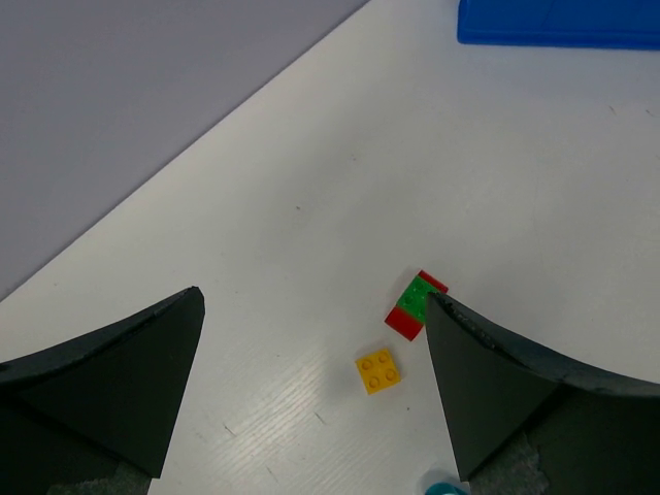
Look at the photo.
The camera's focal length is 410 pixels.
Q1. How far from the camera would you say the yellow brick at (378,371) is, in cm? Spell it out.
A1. Thirty-six centimetres

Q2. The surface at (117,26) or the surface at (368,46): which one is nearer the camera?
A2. The surface at (117,26)

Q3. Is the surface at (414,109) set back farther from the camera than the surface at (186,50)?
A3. Yes

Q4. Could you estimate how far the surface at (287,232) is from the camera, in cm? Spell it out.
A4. Forty-two centimetres

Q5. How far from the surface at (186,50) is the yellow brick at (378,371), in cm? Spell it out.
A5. Thirty-four centimetres

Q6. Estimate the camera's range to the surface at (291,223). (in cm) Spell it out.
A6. Forty-two centimetres

